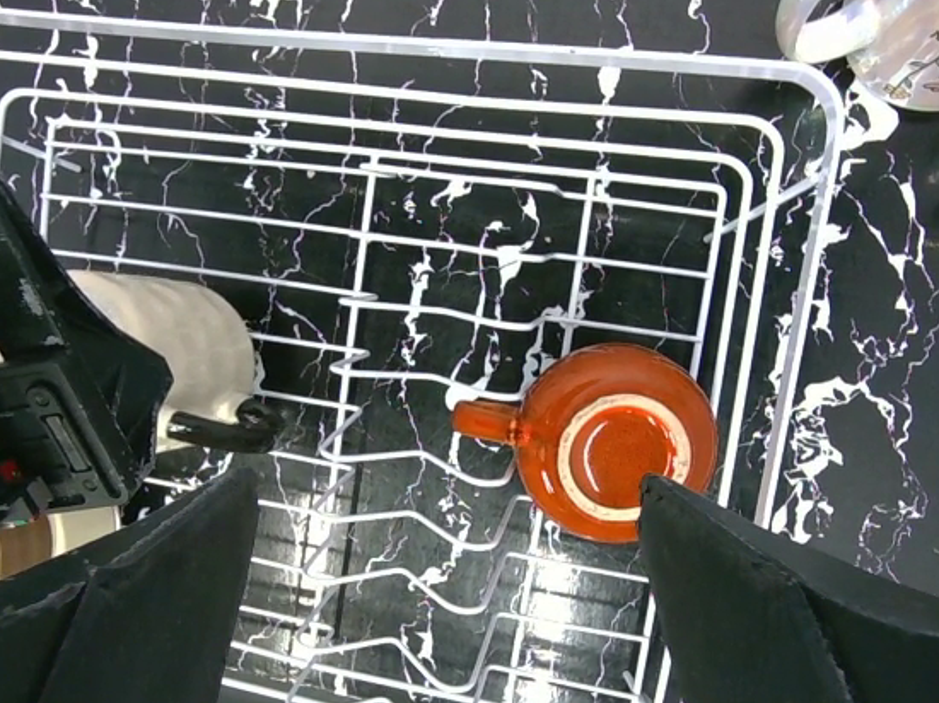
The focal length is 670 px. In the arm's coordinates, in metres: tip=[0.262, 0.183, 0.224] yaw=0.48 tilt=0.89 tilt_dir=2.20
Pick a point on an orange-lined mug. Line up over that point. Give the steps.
Orange-lined mug: pixel (617, 415)
Going straight down, the gripper lands at: (504, 455)
Gap right in the image ≈ 0.043 m
Gap up in the image ≈ 0.016 m
Image right, in the arm's axes = (cos(yaw), sin(yaw)) = (cos(0.48), sin(0.48)) = (0.887, 0.462)
Image up, in the arm's axes = (-sin(yaw), cos(yaw)) = (-0.462, 0.887)
Move = gap right × image right + gap up × image up = 0.043 × (0.887, 0.462) + 0.016 × (-0.462, 0.887) = (0.031, 0.034) m
New position = tip + move = (0.262, 0.183) + (0.031, 0.034) = (0.293, 0.217) m
Length of the move = √(0.031² + 0.034²) = 0.046 m
Already lined up (within 0.02 m)? 0.046 ≥ 0.02, so no
